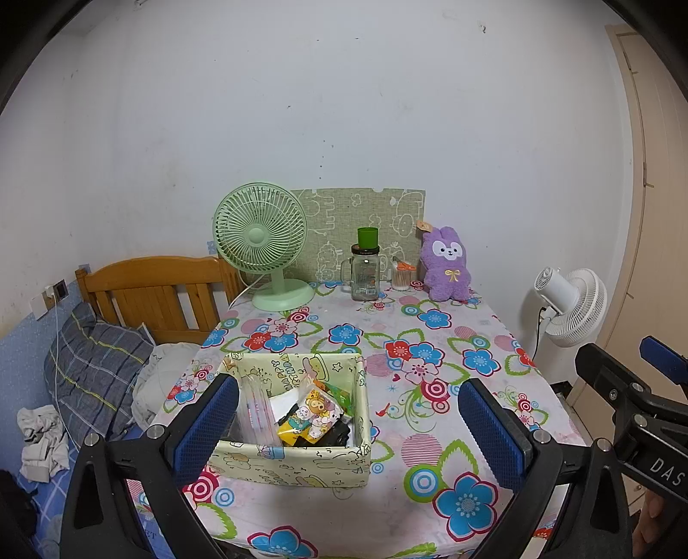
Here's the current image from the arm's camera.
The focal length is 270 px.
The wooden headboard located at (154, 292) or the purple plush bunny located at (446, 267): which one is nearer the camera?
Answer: the purple plush bunny
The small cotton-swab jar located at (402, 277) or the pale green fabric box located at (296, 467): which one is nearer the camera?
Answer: the pale green fabric box
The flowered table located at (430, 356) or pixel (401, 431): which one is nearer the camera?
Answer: pixel (401, 431)
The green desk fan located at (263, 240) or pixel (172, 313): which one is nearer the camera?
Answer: the green desk fan located at (263, 240)
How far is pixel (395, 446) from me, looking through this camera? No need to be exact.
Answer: about 32 centimetres
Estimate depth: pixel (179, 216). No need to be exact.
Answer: about 72 centimetres
